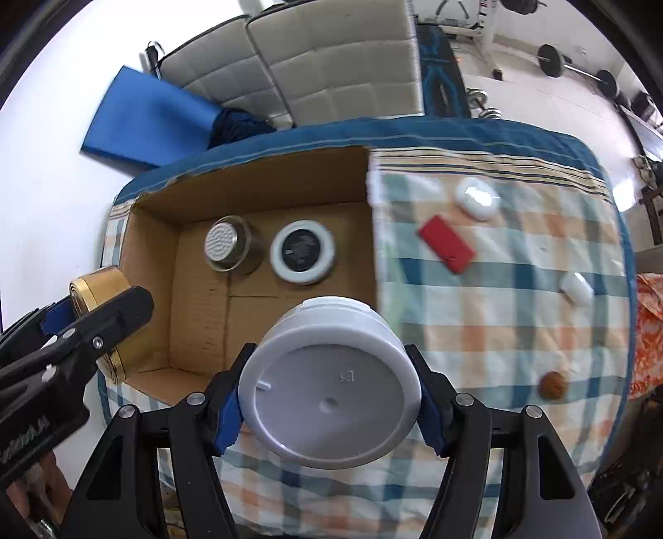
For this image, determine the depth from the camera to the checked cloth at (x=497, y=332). 0.235 m
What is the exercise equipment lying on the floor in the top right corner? A barbell
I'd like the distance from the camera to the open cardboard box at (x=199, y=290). 0.337 m
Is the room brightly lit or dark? Brightly lit
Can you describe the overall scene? A black gripper holds a white, round-bottomed container over a table covered with a checked cloth. An open cardboard box with two small round containers inside sits on the table, with a few small items beside it. Grey padded seating and gym weights are visible in the background.
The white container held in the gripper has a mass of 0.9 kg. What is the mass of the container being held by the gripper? 0.9 kg
